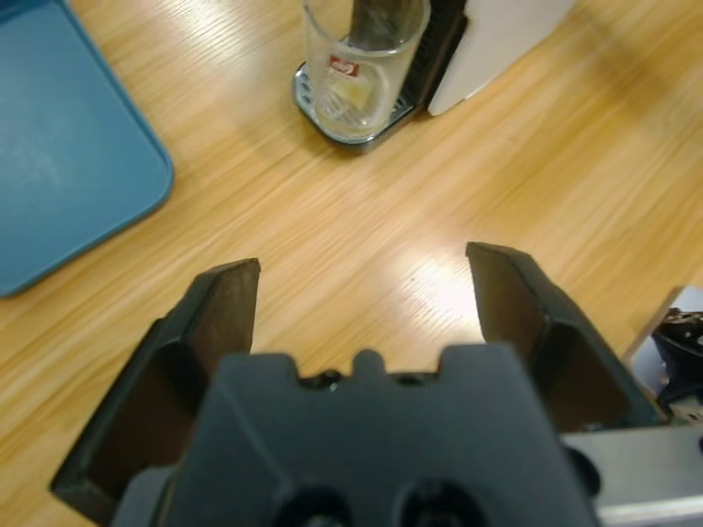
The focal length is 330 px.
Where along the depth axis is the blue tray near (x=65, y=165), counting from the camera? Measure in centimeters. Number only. 24.5
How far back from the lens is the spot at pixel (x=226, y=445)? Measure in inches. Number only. 1.8
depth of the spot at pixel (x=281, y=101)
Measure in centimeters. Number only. 27.8
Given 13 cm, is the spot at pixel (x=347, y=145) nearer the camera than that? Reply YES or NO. NO
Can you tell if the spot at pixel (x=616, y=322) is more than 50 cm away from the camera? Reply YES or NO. NO
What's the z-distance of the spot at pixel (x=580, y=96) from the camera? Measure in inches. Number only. 12.7
